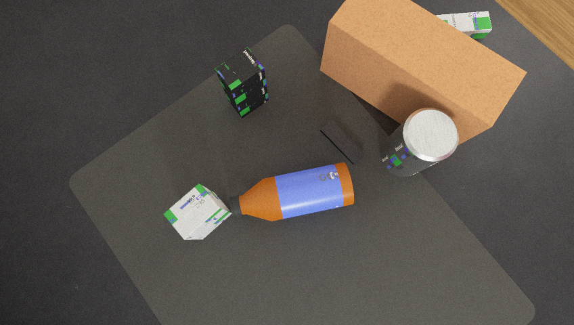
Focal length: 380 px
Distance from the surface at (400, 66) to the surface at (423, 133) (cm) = 8.4
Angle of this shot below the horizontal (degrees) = 79
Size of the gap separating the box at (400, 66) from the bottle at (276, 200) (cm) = 10.7
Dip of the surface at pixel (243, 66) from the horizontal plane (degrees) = 0
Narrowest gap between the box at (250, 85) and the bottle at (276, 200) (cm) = 10.3
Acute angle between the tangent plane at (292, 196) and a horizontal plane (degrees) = 10
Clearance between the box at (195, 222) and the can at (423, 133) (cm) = 23.1
